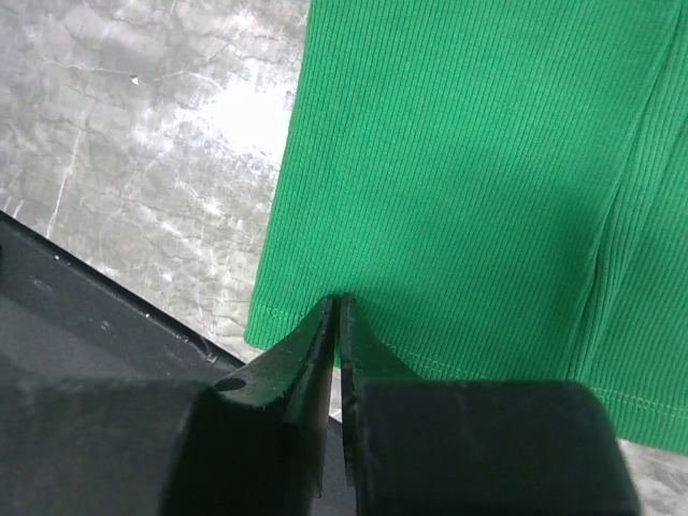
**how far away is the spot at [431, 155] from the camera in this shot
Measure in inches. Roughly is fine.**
5 inches

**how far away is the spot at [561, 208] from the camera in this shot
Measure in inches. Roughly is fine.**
5 inches

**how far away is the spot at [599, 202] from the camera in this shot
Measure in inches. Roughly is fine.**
5 inches

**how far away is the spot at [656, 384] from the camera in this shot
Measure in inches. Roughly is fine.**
5 inches

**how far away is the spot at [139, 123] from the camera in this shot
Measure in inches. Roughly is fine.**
6 inches

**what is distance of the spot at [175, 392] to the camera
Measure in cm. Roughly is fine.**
3 centimeters

